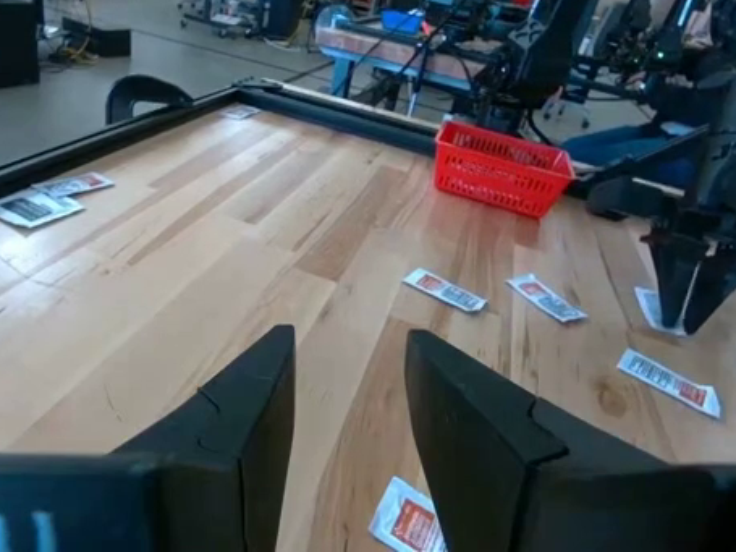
Prompt: How far above or below the gripper's pointing line does the thin white packet at column 691, row 392 sit in the in-hand camera?
Response: To bring the jaws onto the thin white packet at column 691, row 392 vertically in the wrist view, the gripper should travel 15.1 centimeters down.

Prompt: Should you shift left or right to be lined up with the thin white packet at column 691, row 392?
Response: Aligning the TCP with the thin white packet at column 691, row 392 requires a shift to the right.

Prompt: Relative to the hand, does the red-printed packet at column 403, row 526 fall on the left or right?
Response: With respect to the fingers, the red-printed packet at column 403, row 526 is located on the right.

Prompt: If we only count the gripper's forward direction, how far is the red-printed packet at column 403, row 526 from the fingertips?
Response: The approach depth from the fingertips to the red-printed packet at column 403, row 526 is about 8.7 centimeters.

Prompt: How far vertically does the red-printed packet at column 403, row 526 sit from the gripper's forward line, in the gripper's own frame?
Response: Relative to where the jaws point in the wrist view, the red-printed packet at column 403, row 526 is 13.8 centimeters down.

Prompt: Advance the TCP 10 centimeters along its approach direction: would it remain short of the thin white packet at column 691, row 392?
Response: yes

